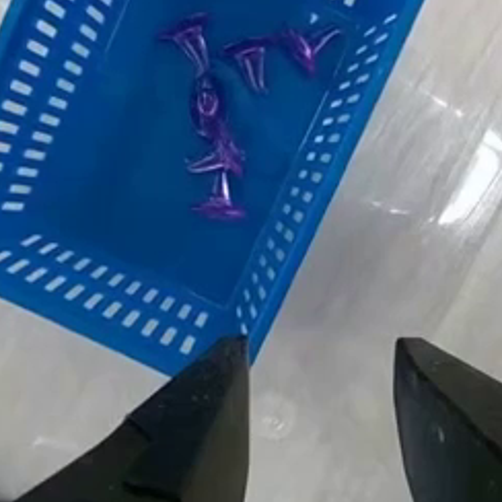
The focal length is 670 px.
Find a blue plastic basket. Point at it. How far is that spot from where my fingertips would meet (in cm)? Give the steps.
Where the fingertips would meet: at (324, 365), depth ≈ 11.0 cm
Blue plastic basket: at (62, 118), depth ≈ 24.8 cm
Ahead = object depth - fingertip depth = 24.8 - 11.0 = 13.8 cm
Right of the fingertips ≈ -8.5 cm
Down from the fingertips ≈ -6.8 cm
Distance = √(ahead² + right² + down²) = √(13.8² + (-8.5)² + (-6.8)²) = 17.6 cm
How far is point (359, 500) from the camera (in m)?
0.27
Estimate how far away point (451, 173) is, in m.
0.26
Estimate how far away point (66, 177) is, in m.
0.26
